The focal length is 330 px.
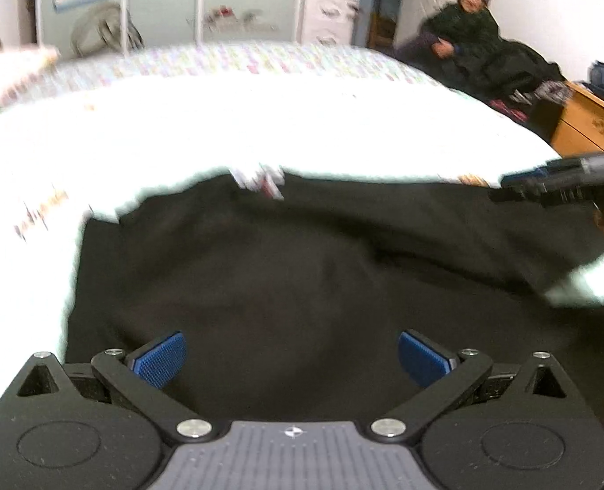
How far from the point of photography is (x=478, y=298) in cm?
26.1

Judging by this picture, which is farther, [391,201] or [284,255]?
[391,201]

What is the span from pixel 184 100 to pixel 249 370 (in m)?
0.636

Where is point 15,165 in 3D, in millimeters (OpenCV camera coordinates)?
(-517, -151, 422)

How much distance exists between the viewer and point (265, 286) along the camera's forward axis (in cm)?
25.5

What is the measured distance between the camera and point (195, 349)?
0.199m

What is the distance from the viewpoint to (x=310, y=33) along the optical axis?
227.0 cm

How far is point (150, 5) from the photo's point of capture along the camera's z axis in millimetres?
1818

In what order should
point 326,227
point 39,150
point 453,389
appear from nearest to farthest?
point 453,389, point 326,227, point 39,150

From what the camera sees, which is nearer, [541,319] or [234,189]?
[541,319]

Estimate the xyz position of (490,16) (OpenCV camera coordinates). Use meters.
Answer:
(1.249, -1.516, 1.536)

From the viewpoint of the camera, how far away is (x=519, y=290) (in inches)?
10.91

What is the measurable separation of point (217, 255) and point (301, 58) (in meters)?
1.139

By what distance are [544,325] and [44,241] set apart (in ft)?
1.724

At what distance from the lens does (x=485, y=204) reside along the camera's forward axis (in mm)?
381

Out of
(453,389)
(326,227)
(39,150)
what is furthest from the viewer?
(39,150)

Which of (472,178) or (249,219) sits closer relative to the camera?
(249,219)

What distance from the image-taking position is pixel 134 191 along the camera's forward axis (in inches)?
14.68

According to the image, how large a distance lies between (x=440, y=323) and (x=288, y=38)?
2.645 meters

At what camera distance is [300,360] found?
0.206 m

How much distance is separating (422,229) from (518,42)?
219.7 cm

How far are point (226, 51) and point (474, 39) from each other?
1540 mm

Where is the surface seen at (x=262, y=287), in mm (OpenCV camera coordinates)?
(-31, 33, 254)
